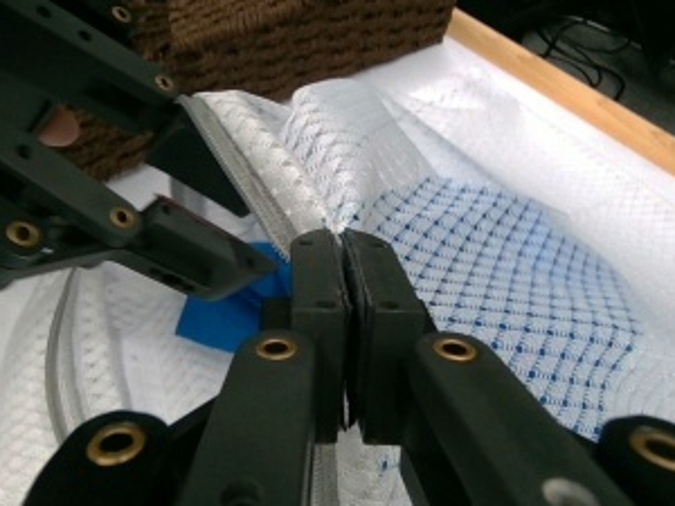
Input: distance from camera to point 673,127?
Output: ~142.6cm
Input: Quick one: depth of point 579,181?
Output: ~30.6cm
Input: What is the Euclidean distance between point 673,127 and point 172,385?
Output: ~162.2cm
Input: How far off is point 282,39 from whoever took this picture?
Output: ~28.6cm
